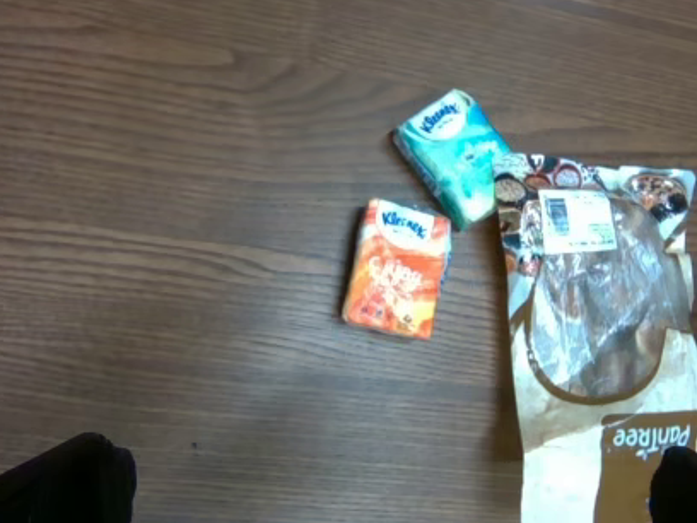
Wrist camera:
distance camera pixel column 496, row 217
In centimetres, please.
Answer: 36.3 centimeters.
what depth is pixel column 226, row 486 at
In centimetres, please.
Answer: 31.4 centimeters.
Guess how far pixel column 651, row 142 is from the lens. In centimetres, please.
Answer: 39.2 centimeters.
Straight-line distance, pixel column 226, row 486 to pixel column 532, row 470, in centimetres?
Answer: 17.0 centimeters.
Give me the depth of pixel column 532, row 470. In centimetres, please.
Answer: 29.3 centimeters.
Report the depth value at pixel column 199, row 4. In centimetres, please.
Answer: 35.4 centimeters.
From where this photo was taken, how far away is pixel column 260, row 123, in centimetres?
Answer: 34.8 centimeters.
